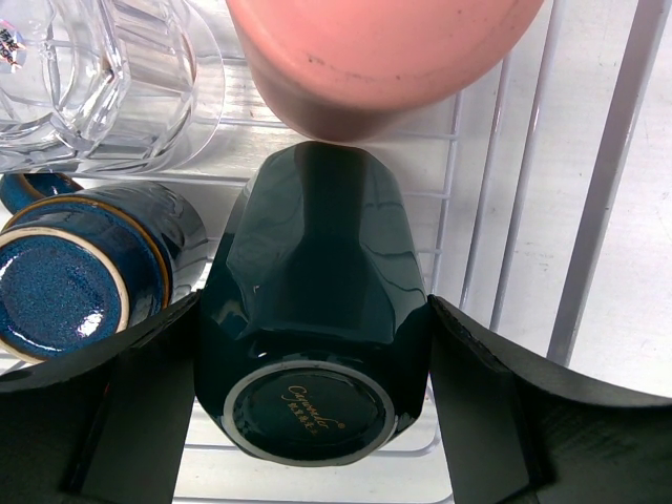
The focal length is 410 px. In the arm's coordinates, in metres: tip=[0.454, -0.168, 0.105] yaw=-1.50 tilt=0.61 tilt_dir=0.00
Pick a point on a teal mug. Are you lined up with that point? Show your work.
Teal mug: at (313, 356)
Spot straight below the gripper: (318, 303)
Error right in the image ≈ -0.001 m
Error up in the image ≈ 0.008 m, after correcting for the viewing angle (in raw pixels, the point is below the landing spot)
Image right, in the arm's axes = (cos(yaw), sin(yaw)) = (cos(-1.50), sin(-1.50)) = (0.071, -0.997)
Image up, in the arm's axes = (-sin(yaw), cos(yaw)) = (0.997, 0.071)
Move = error right * image right + error up * image up = -0.001 * (0.071, -0.997) + 0.008 * (0.997, 0.071) = (0.008, 0.002) m
Target = tip + move = (0.454, -0.168) + (0.008, 0.002) = (0.462, -0.166) m
Length of the move = sqrt(0.008^2 + 0.002^2) = 0.008 m
Lined up (within 0.02 m)? 0.008 < 0.02, so yes
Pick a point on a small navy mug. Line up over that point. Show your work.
Small navy mug: at (95, 259)
Spot straight below the gripper: (318, 303)
Error right in the image ≈ -0.074 m
Error up in the image ≈ 0.018 m
Image right, in the arm's axes = (cos(yaw), sin(yaw)) = (cos(-1.50), sin(-1.50)) = (0.071, -0.997)
Image up, in the arm's axes = (-sin(yaw), cos(yaw)) = (0.997, 0.071)
Move = error right * image right + error up * image up = -0.074 * (0.071, -0.997) + 0.018 * (0.997, 0.071) = (0.013, 0.075) m
Target = tip + move = (0.454, -0.168) + (0.013, 0.075) = (0.467, -0.093) m
Length of the move = sqrt(0.013^2 + 0.075^2) = 0.076 m
Lined up already (within 0.02 m)? 0.076 >= 0.02, so no
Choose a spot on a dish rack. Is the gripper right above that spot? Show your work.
Dish rack: at (498, 167)
Spot straight below the gripper: (318, 303)
Error right in the image ≈ 0.099 m
Error up in the image ≈ 0.043 m
Image right, in the arm's axes = (cos(yaw), sin(yaw)) = (cos(-1.50), sin(-1.50)) = (0.071, -0.997)
Image up, in the arm's axes = (-sin(yaw), cos(yaw)) = (0.997, 0.071)
Move = error right * image right + error up * image up = 0.099 * (0.071, -0.997) + 0.043 * (0.997, 0.071) = (0.050, -0.096) m
Target = tip + move = (0.454, -0.168) + (0.050, -0.096) = (0.504, -0.264) m
Length of the move = sqrt(0.050^2 + (-0.096)^2) = 0.108 m
Lined up (within 0.02 m)? 0.108 >= 0.02, so no
